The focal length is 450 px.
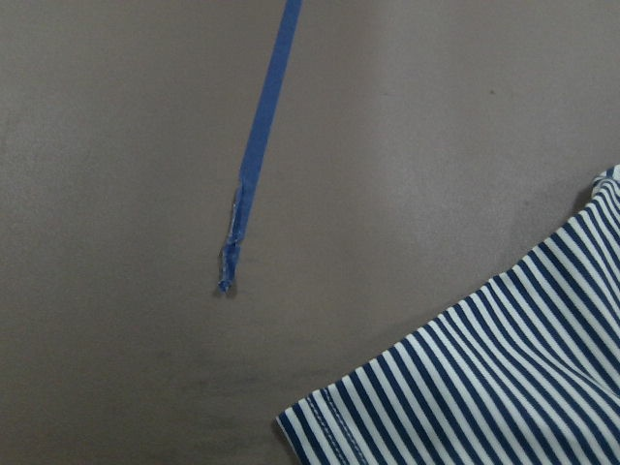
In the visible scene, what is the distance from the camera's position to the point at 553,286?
0.652 feet

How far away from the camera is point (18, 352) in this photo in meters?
0.181

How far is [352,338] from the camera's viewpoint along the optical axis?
0.189 meters

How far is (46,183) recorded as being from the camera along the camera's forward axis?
0.215 metres

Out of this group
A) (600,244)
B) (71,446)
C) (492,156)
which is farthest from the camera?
(492,156)

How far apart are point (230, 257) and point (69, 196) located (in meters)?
0.084

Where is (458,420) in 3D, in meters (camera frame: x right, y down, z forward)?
(0.057, 0.072, 0.174)

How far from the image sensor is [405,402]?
17.6cm

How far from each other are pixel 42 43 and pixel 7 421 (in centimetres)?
20.4

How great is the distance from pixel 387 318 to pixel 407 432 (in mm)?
45

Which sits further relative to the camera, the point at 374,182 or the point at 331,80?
the point at 331,80

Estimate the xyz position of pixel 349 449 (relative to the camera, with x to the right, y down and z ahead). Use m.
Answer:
(0.015, 0.081, 0.169)

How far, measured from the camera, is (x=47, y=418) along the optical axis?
171mm

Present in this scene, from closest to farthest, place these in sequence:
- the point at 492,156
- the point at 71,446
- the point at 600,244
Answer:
1. the point at 71,446
2. the point at 600,244
3. the point at 492,156

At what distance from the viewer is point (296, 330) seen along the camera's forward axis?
0.621 ft

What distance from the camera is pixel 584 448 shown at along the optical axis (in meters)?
0.168

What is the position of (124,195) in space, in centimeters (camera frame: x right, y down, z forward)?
(-8.8, -1.9, 21.4)

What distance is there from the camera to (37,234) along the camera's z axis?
0.204m

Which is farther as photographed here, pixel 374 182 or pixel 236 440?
pixel 374 182

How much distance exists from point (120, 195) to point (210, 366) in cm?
9.4

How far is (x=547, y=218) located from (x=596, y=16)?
0.529ft

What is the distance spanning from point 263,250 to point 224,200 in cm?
3.3

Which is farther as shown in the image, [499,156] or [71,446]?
[499,156]
